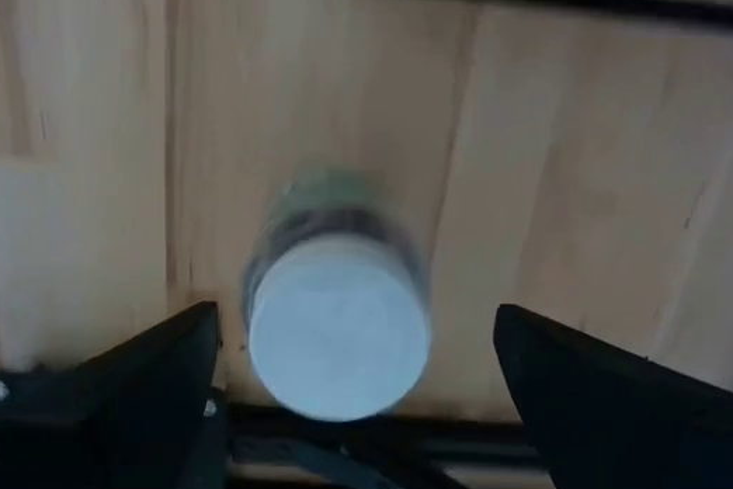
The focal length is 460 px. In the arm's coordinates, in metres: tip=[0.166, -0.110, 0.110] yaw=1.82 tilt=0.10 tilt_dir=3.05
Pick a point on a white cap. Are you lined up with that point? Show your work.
White cap: at (339, 326)
Where the gripper would land: (359, 307)
Offset right in the picture ≈ -0.006 m
Offset up in the picture ≈ -0.006 m
Picture right, in the arm's axes = (cos(yaw), sin(yaw)) = (cos(1.82), sin(1.82)) = (-0.247, 0.969)
Picture up, in the arm's axes = (-sin(yaw), cos(yaw)) = (-0.969, -0.247)
Move = offset right × picture right + offset up × picture up = -0.006 × (-0.247, 0.969) + (-0.006) × (-0.969, -0.247) = (0.007, -0.004) m
Target = tip + move = (0.166, -0.110) + (0.007, -0.004) = (0.173, -0.114) m
Length of the move = √(0.007² + (-0.004)²) = 0.008 m
Lined up (within 0.02 m)? 0.008 < 0.02, so yes
